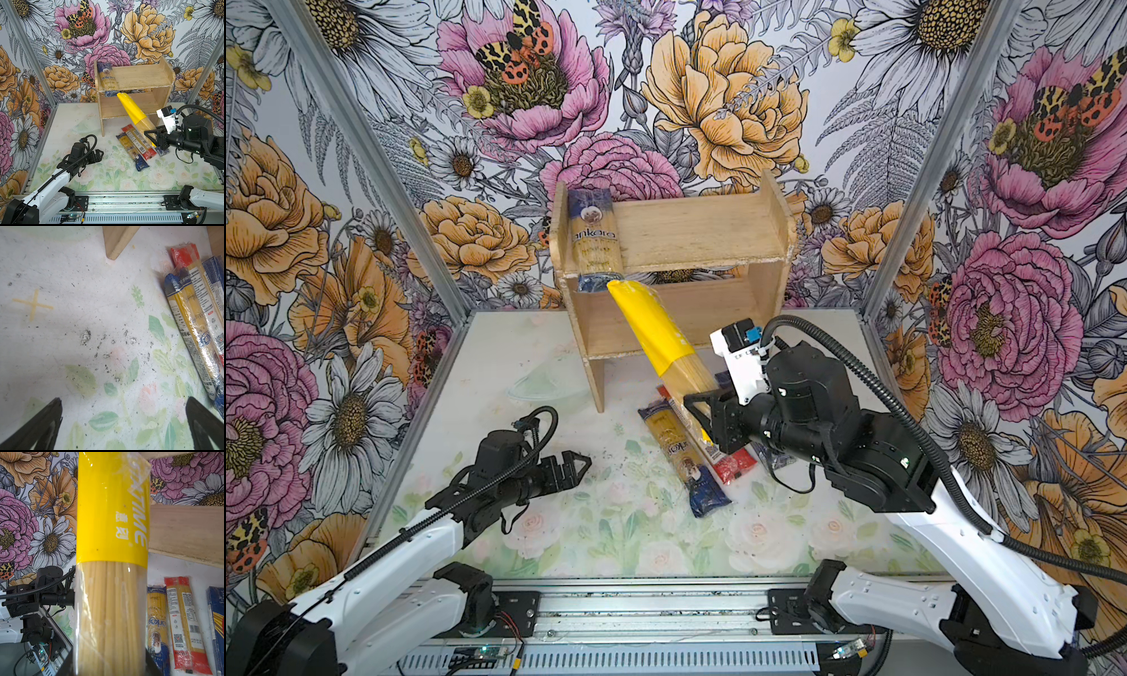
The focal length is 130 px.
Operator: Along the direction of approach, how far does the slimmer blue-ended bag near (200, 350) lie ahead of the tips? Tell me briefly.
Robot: Around 13.4 cm to go.
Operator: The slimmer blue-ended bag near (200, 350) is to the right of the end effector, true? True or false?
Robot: true
